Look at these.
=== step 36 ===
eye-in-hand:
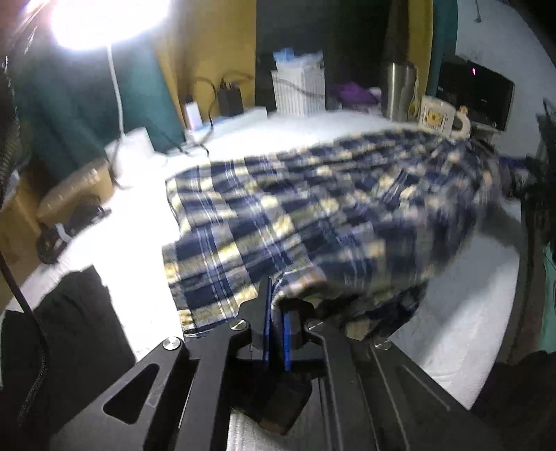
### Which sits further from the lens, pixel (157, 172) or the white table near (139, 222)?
Pixel (157, 172)

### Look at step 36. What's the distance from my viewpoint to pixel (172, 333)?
129 mm

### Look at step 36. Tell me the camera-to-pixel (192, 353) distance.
65 mm

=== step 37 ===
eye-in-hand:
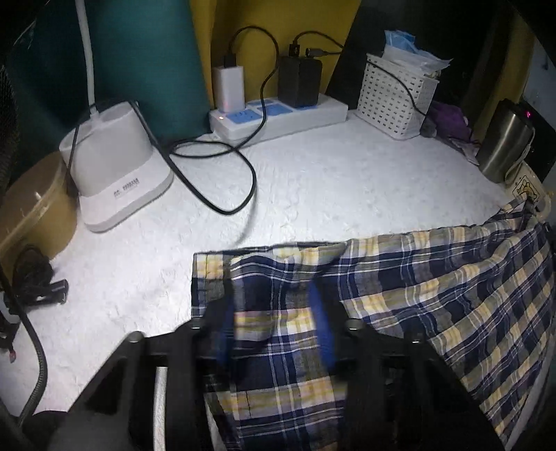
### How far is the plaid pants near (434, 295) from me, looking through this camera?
108 mm

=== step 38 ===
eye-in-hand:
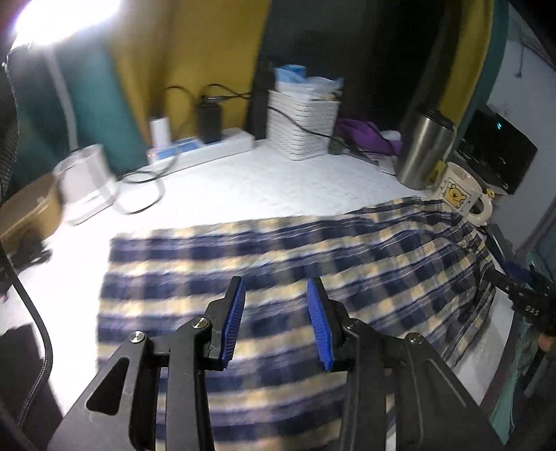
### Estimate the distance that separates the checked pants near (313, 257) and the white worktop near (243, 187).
147 mm

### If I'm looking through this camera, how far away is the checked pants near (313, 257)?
206 mm

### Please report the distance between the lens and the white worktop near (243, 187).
292 mm

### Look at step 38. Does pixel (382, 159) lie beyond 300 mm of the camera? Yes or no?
Yes

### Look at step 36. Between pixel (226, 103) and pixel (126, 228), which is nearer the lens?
Pixel (126, 228)

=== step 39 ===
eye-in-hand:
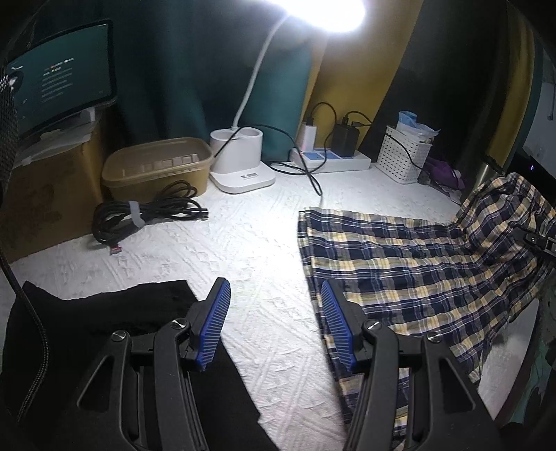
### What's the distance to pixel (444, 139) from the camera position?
508 mm

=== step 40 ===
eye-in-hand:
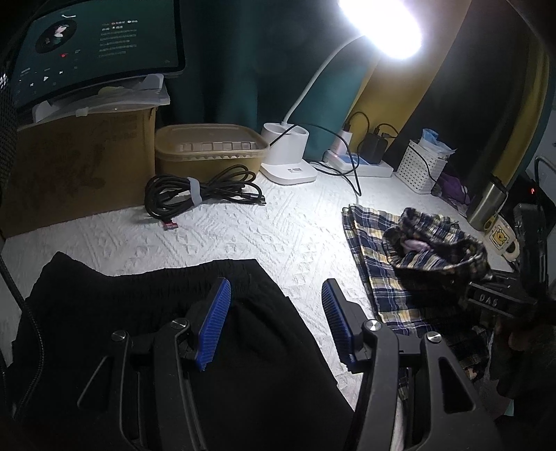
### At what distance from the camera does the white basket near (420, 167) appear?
420 mm

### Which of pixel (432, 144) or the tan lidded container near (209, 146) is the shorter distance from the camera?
The tan lidded container near (209, 146)

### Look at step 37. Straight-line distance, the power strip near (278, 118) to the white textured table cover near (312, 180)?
88 mm

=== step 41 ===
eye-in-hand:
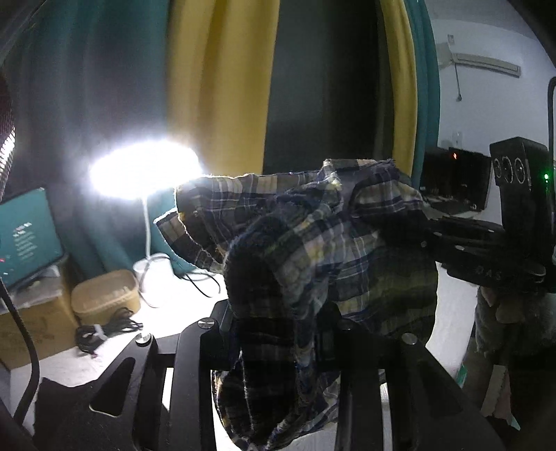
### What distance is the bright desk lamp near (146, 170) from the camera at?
288 mm

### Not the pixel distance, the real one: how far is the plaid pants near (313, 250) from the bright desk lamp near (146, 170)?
323 mm

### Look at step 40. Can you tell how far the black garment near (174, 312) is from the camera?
131 mm

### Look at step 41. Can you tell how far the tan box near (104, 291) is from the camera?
299 mm

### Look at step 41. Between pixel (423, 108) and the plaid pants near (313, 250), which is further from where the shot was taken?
Pixel (423, 108)

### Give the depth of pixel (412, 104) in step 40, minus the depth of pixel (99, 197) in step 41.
57 mm

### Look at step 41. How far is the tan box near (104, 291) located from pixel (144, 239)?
142 mm

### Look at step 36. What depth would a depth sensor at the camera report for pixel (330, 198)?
189 mm

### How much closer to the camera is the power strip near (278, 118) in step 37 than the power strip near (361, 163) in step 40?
210 mm

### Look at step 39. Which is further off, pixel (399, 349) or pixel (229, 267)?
Pixel (229, 267)

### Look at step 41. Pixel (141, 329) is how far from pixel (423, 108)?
1173 mm

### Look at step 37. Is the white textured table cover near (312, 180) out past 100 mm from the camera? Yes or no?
Yes

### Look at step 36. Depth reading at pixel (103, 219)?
228 mm

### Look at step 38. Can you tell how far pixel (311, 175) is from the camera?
334 mm

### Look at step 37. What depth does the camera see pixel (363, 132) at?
256 mm

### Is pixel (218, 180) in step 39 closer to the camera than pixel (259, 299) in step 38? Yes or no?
No

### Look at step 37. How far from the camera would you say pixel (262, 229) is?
150 mm

